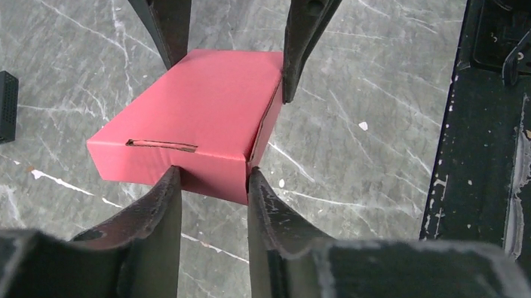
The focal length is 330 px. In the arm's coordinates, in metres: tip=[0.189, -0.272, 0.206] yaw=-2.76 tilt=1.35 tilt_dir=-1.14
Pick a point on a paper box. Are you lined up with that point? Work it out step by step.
Paper box: at (196, 125)
Spot straight below the gripper: (218, 174)
Gap right in the picture ~ -0.012 m
Gap up in the picture ~ 0.025 m
Picture right, in the arm's axes = (cos(yaw), sin(yaw)) = (cos(-2.76), sin(-2.76)) = (-0.928, -0.372)
Picture up, in the arm's axes = (-sin(yaw), cos(yaw)) = (0.372, -0.928)
Move = gap right * picture right + gap up * picture up = -0.012 * (-0.928, -0.372) + 0.025 * (0.372, -0.928) = (0.020, -0.019) m
Goal = tip + move = (0.189, -0.272) + (0.020, -0.019) = (0.209, -0.291) m
Length of the move = sqrt(0.020**2 + (-0.019)**2) = 0.028 m
Lined up (within 0.02 m)? 0.028 >= 0.02, so no
